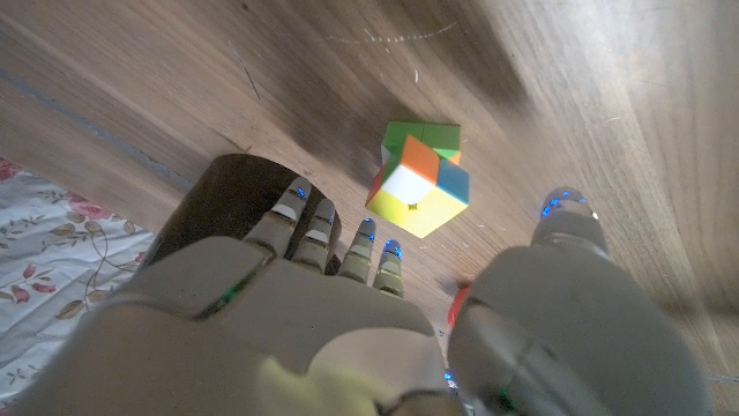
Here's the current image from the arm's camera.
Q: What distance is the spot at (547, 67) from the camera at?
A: I'd estimate 13.2cm.
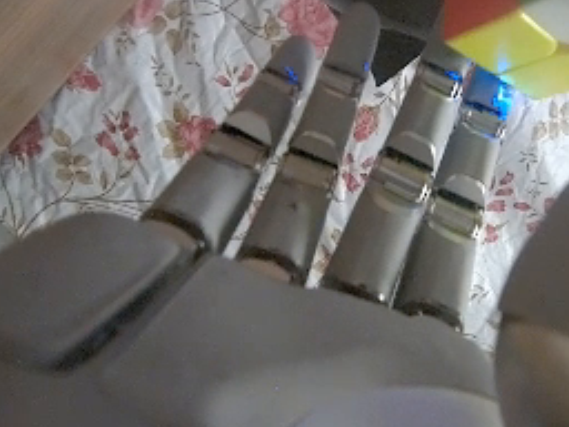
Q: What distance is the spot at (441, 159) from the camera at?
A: I'd estimate 12.5cm.
